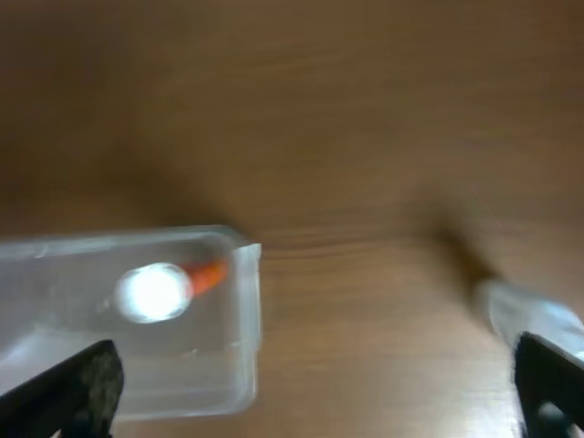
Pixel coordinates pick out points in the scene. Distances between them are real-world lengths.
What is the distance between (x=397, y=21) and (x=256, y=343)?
12.83 inches

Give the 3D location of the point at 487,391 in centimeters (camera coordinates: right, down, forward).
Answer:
(17.9, 15.8, 35.6)

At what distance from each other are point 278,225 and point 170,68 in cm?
18.1

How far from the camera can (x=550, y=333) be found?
25.2 centimetres

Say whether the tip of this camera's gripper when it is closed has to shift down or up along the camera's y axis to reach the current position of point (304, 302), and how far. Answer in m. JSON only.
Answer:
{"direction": "down", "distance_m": 0.043}

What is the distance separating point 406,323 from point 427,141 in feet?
0.548

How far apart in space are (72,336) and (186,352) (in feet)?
0.380

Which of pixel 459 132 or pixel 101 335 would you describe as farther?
pixel 101 335

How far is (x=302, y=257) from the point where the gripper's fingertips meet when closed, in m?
0.273

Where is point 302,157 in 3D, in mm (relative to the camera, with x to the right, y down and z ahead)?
(10, -57, 366)

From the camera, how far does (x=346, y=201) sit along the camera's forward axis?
14.29 inches

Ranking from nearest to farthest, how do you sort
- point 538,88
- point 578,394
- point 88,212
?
1. point 578,394
2. point 538,88
3. point 88,212

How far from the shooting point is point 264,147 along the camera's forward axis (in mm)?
369

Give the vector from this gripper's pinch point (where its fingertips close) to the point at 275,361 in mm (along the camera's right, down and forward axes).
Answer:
(-17, 101, 279)

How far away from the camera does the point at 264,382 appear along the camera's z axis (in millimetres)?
375

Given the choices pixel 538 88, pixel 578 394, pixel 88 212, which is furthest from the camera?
pixel 88 212

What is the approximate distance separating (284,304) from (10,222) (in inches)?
11.15

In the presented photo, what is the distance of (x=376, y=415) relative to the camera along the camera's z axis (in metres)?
0.366

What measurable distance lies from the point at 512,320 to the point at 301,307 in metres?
0.178

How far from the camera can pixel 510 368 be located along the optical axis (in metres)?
0.353

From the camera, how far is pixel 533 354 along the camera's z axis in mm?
86

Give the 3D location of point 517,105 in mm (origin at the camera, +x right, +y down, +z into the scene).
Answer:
(203, -102, 347)

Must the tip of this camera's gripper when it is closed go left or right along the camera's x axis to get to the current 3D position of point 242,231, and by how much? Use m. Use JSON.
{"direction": "left", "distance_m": 0.048}

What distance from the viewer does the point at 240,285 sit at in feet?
1.225

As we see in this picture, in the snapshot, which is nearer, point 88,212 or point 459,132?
point 459,132

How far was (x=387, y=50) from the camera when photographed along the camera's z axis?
0.357 m

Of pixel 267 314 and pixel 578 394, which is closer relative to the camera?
pixel 578 394
